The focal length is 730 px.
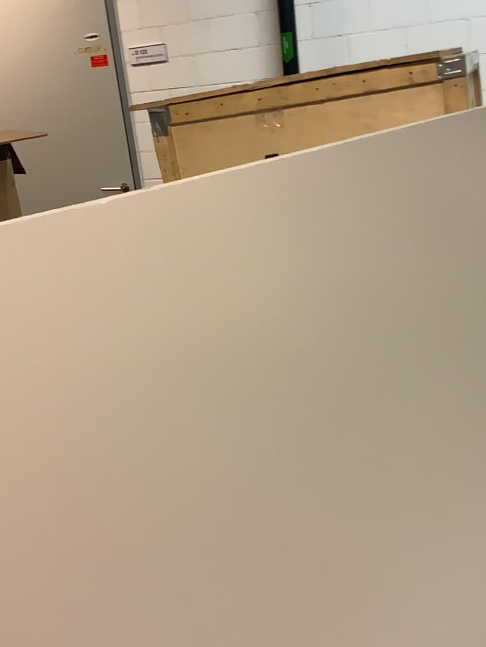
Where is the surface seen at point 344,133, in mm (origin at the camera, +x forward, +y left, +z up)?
(1784, -251, 468)

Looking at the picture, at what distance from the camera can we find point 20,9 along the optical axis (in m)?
3.89

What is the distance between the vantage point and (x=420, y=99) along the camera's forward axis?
5.61ft

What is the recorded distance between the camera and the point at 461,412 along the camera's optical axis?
1.75 metres

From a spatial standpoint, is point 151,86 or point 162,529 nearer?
point 162,529

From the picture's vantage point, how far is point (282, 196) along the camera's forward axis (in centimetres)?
125

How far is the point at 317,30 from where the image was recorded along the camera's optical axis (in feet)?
10.7

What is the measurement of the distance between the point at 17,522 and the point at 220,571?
386 mm

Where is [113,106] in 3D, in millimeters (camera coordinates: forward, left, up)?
(3840, 678, 1143)

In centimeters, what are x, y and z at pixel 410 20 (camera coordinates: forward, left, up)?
(309, -72, 131)

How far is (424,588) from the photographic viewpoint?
1613 mm

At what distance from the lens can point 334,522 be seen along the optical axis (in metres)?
1.40

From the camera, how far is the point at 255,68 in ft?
11.4

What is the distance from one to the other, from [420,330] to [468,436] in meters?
0.36

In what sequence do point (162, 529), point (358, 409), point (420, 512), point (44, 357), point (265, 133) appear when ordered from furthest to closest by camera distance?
point (265, 133) > point (420, 512) > point (358, 409) > point (162, 529) > point (44, 357)

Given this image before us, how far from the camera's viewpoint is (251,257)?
1.21m

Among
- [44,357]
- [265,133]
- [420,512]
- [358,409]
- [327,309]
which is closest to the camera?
[44,357]

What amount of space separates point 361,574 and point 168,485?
55 cm

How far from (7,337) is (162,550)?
1.36ft

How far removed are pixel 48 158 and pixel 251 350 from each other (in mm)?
3194

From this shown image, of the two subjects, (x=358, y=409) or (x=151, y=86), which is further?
(x=151, y=86)

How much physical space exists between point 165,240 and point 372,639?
93cm

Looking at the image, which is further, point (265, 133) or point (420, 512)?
point (265, 133)
